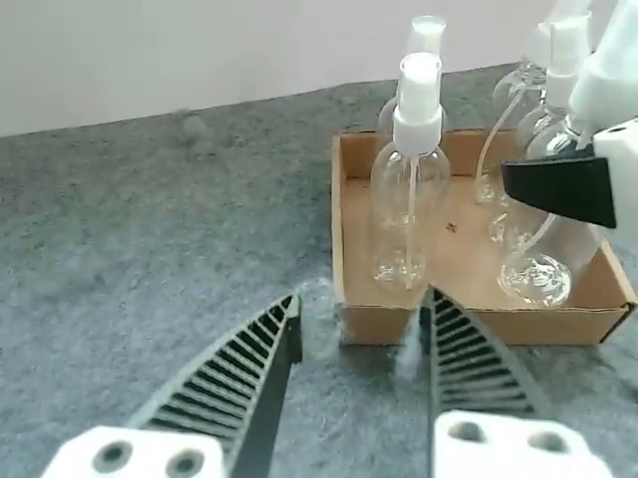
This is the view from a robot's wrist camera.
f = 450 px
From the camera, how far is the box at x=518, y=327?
~24.1 cm.
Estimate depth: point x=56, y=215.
~34.7 cm.
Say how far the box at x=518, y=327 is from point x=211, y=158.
~27.2 cm.
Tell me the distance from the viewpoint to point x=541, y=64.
~24.4 cm.
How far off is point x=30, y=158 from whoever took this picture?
~39.5 cm.
